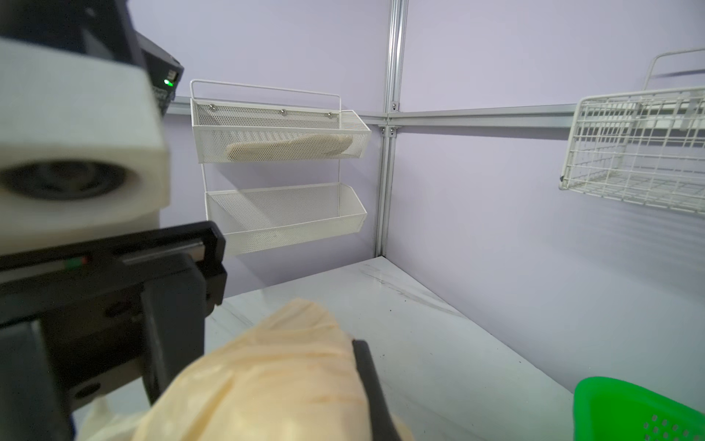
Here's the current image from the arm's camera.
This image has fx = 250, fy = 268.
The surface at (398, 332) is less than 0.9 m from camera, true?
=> yes
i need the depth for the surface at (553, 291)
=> 0.410 m
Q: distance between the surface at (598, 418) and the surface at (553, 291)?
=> 0.170 m
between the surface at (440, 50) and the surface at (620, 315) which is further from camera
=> the surface at (440, 50)
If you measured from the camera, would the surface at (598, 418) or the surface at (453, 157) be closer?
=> the surface at (598, 418)
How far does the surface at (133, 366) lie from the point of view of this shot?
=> 0.114 m
